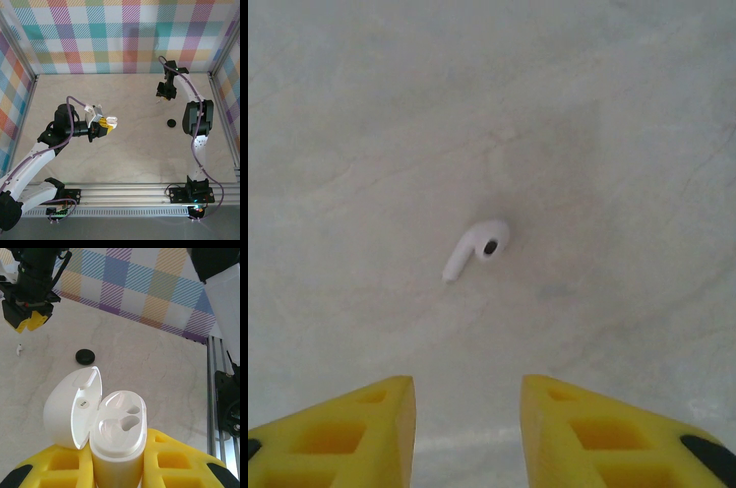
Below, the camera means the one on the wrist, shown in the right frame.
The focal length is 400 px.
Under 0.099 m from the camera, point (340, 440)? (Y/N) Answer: Y
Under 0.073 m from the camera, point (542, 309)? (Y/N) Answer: N
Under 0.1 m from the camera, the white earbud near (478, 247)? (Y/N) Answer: N
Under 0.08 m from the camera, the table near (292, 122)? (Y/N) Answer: N
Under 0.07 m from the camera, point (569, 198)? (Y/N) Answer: N
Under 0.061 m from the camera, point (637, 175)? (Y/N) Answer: N
